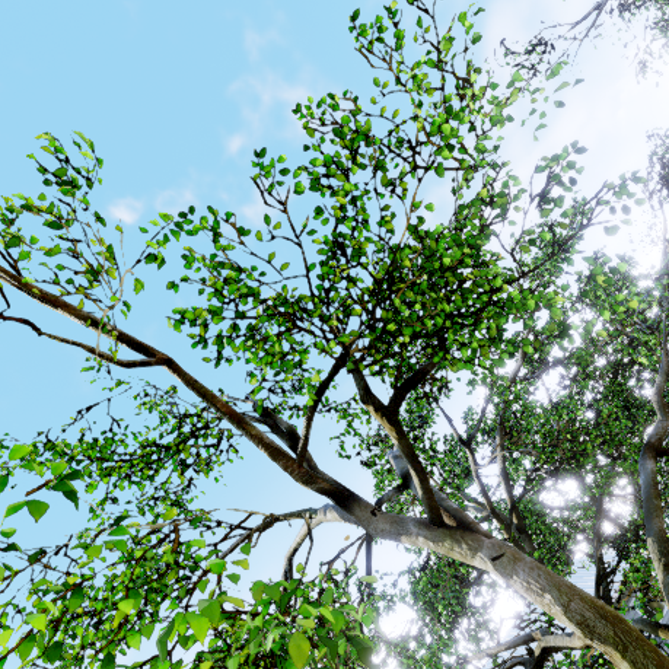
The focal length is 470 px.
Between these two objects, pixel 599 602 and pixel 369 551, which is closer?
pixel 599 602

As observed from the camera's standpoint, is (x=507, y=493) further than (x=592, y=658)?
Yes

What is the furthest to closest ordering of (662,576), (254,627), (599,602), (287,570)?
1. (287,570)
2. (662,576)
3. (599,602)
4. (254,627)

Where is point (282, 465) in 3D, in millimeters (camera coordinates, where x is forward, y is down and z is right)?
(6794, 1903, -766)

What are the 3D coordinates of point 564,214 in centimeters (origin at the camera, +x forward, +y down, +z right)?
(540, -138, 264)

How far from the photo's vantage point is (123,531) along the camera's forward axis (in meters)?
2.01

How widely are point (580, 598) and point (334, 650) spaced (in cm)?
402

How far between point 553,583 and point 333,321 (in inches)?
142

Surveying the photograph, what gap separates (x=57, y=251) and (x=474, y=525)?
544cm

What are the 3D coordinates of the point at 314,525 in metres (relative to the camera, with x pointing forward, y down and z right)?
(8.85, 3.60, -0.39)

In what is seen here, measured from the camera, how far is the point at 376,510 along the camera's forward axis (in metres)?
6.47

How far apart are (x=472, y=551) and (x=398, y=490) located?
2060 millimetres

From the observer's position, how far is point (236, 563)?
2.87 m

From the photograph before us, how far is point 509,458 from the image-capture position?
19172 mm

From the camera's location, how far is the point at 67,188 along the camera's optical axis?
12.4ft

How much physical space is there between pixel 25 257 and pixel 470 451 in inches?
484

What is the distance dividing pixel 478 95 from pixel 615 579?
29.6 meters

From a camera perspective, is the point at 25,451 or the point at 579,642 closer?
the point at 25,451

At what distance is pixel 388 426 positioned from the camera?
19.7 ft

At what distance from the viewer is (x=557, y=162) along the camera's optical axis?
504 centimetres

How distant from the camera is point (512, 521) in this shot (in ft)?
48.6

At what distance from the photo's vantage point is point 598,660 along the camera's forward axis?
6073 millimetres

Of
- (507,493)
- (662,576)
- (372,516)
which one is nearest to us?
(662,576)
